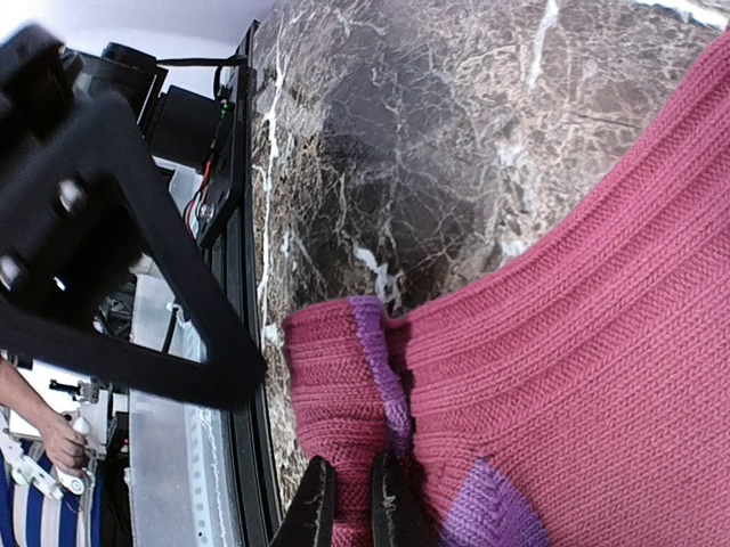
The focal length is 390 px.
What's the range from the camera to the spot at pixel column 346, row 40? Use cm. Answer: 17.9
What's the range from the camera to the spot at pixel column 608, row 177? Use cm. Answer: 6.1
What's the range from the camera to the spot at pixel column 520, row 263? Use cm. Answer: 7.4
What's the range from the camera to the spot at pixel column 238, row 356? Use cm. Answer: 8.9
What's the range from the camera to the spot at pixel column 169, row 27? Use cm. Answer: 40.0
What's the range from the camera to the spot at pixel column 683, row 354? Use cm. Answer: 4.6
